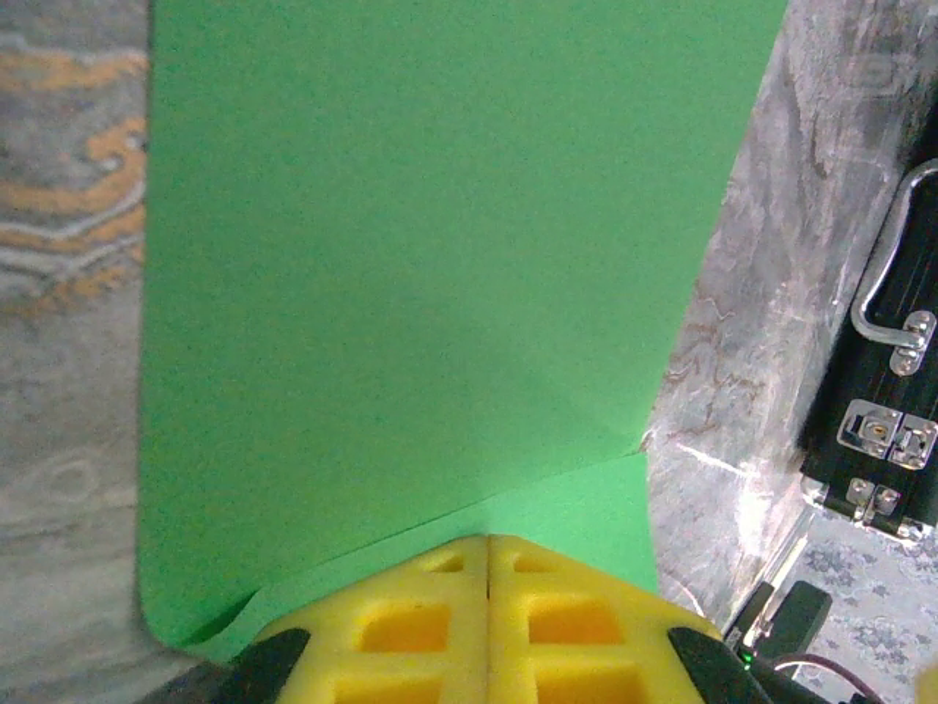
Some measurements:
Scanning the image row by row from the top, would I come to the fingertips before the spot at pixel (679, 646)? Yes
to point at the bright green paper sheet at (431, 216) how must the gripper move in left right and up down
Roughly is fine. Left by 0 in, then up by 2 in
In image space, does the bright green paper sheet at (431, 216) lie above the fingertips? Yes
